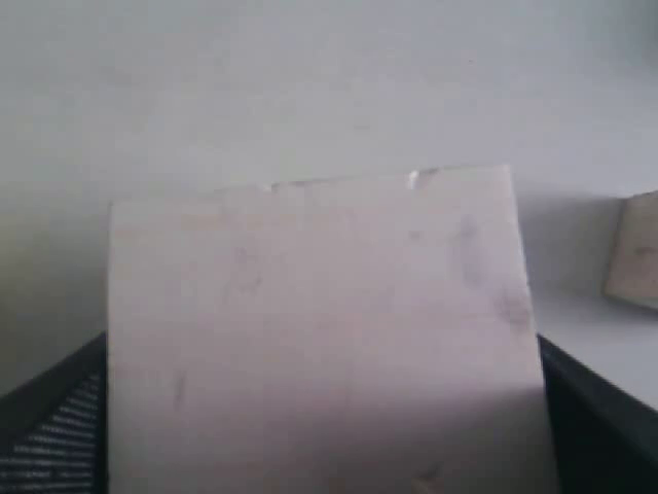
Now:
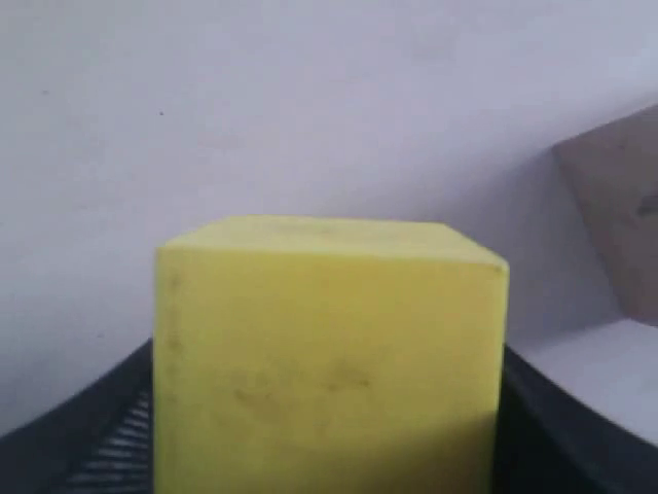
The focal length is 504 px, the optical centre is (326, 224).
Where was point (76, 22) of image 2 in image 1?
out of view
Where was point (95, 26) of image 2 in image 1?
out of view
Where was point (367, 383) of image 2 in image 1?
moved
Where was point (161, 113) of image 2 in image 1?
out of view
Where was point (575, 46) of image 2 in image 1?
[283, 131]
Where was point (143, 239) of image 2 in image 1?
out of view
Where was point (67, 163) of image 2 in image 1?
out of view
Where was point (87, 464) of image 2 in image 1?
on the gripper
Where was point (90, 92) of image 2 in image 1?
out of view
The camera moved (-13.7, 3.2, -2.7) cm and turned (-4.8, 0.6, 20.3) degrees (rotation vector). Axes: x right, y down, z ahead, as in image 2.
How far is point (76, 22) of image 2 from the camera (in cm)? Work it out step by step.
In image 1: out of view, so can't triangulate
Depth by eye ≈ 21.0 cm
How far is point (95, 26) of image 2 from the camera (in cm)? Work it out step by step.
In image 1: out of view, so can't triangulate
Depth by eye ≈ 21.0 cm
